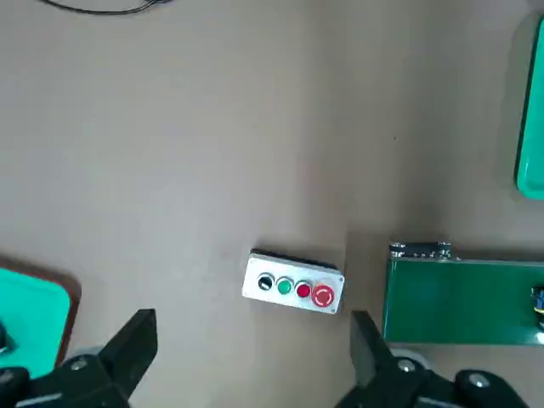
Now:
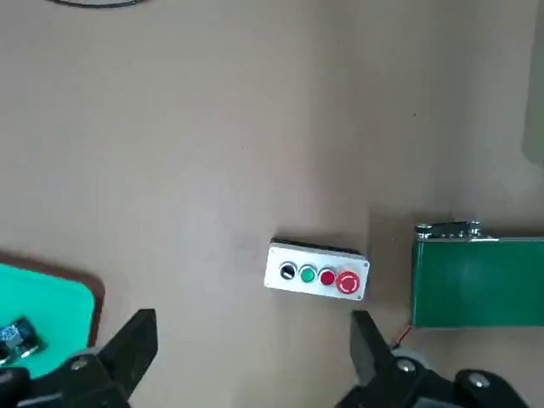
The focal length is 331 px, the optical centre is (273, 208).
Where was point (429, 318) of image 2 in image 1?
[399, 334]
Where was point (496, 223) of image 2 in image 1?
[466, 246]
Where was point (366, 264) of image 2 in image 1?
[341, 279]
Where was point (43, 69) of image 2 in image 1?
[36, 69]
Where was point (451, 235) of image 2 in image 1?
[423, 255]
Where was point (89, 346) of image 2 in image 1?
[62, 347]
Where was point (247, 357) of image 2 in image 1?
[221, 365]
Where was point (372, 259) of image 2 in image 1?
[347, 275]
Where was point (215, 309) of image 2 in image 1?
[192, 316]
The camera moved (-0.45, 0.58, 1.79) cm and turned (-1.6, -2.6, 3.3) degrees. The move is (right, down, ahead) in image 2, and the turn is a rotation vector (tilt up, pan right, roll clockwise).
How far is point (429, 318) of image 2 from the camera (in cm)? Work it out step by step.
Match in image 1: (399, 334)
Lens distortion: small
With the camera's turn undone = (399, 334) rotated by (1.6, 2.6, -3.3) degrees = (422, 318)
Disparity in x = 422 - 429 = -7 px, too small to triangulate
Estimated depth ≈ 56.5 cm
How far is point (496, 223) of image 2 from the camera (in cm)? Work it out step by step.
Match in image 1: (466, 246)
Lens distortion: small
With the camera's turn undone = (466, 246) rotated by (1.6, 2.6, -3.3) degrees = (488, 226)
Disparity in x = 488 - 496 = -8 px, too small to triangulate
Estimated depth ≈ 60.5 cm
